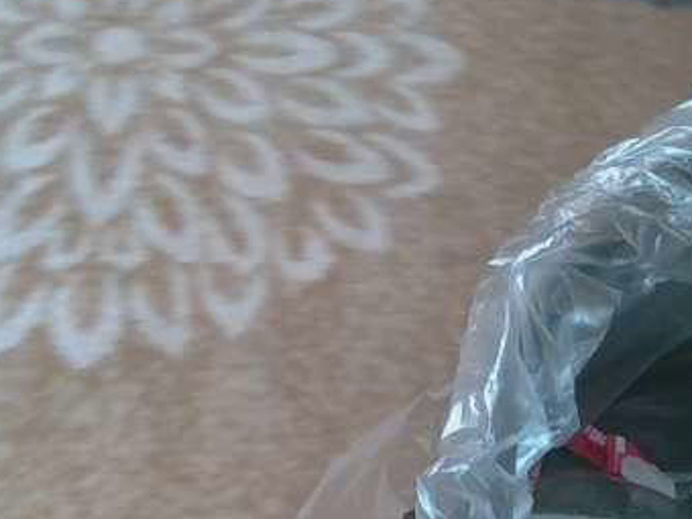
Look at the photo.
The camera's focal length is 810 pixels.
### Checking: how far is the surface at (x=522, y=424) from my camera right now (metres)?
0.15m, roughly.

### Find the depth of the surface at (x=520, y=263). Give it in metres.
Around 0.15m.

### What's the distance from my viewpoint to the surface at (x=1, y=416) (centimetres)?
The surface at (x=1, y=416) sits about 44cm away.

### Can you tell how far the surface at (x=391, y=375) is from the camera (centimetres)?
I'd estimate 47cm.

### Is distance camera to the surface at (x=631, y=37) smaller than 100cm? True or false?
true

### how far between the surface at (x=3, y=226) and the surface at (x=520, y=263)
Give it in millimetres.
Somewhere around 413mm.

